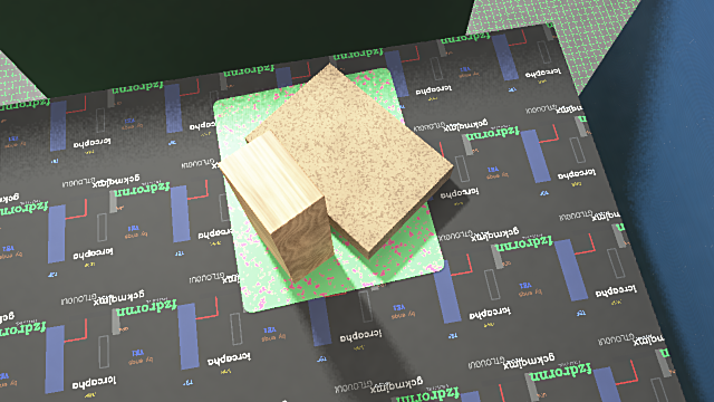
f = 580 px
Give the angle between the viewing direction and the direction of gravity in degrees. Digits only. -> 21
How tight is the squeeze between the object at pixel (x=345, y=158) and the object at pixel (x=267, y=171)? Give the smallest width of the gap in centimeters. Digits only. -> 1.2
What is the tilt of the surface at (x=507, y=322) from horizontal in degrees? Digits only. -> 0
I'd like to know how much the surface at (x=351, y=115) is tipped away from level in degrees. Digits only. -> 0
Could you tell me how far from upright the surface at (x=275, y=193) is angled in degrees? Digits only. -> 90
